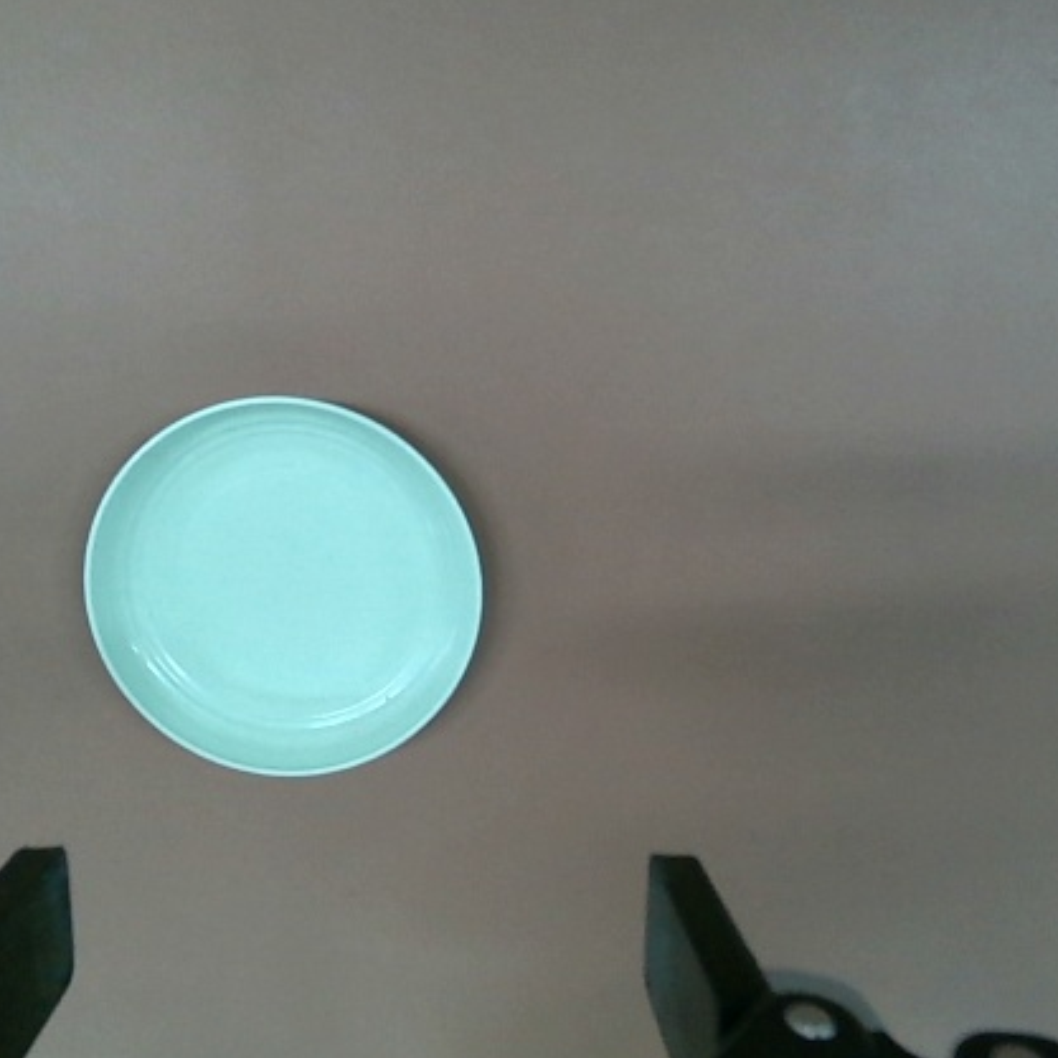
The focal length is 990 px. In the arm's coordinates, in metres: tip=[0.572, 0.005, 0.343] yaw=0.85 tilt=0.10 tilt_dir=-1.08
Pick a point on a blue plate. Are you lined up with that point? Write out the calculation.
Blue plate: pixel (282, 577)
Going straight down, the gripper lands at: (427, 500)
Offset right in the picture ≈ -0.076 m
Offset up in the picture ≈ -0.043 m
Picture right, in the arm's axes = (cos(yaw), sin(yaw)) = (cos(0.85), sin(0.85)) = (0.660, 0.751)
Picture up, in the arm's axes = (-sin(yaw), cos(yaw)) = (-0.751, 0.660)
Move = offset right × picture right + offset up × picture up = -0.076 × (0.660, 0.751) + (-0.043) × (-0.751, 0.660) = (-0.018, -0.085) m
New position = tip + move = (0.572, 0.005) + (-0.018, -0.085) = (0.554, -0.080) m
Length of the move = √((-0.018)² + (-0.085)²) = 0.087 m
Lined up (within 0.02 m)? 0.087 ≥ 0.02, so no
